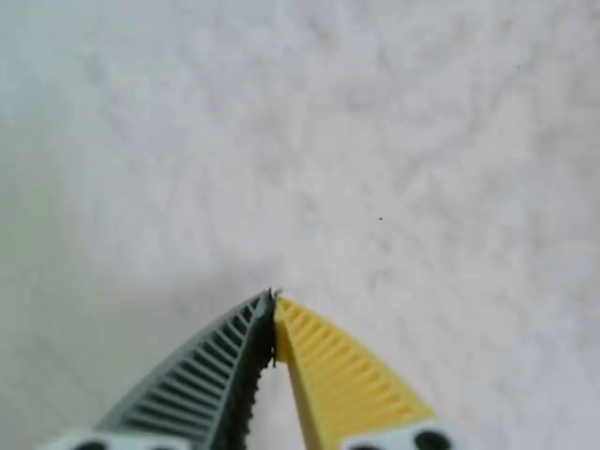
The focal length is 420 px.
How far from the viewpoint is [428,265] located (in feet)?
0.472

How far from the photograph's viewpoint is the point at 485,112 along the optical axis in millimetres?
154

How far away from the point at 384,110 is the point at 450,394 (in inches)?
3.92

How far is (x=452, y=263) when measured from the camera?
14.4 cm

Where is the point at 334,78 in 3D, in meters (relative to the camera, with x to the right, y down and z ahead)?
(0.012, -0.055, 0.158)

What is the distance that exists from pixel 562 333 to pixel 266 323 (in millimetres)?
97

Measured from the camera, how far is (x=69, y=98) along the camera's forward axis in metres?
0.159

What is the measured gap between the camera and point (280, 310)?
0.121m

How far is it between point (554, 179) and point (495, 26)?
0.062 meters

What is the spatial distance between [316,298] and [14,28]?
159mm

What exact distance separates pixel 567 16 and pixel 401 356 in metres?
0.143

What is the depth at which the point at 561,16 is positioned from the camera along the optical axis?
161mm

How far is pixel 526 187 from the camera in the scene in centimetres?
14.9

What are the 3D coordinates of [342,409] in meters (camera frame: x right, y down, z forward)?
(0.008, 0.038, 0.088)

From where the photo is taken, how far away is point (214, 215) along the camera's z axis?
0.488 ft

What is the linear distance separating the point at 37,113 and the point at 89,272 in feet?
0.212

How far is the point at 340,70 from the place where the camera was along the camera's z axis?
15.8cm

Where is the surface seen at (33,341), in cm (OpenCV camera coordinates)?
(-9.0, 3.9, 14.2)
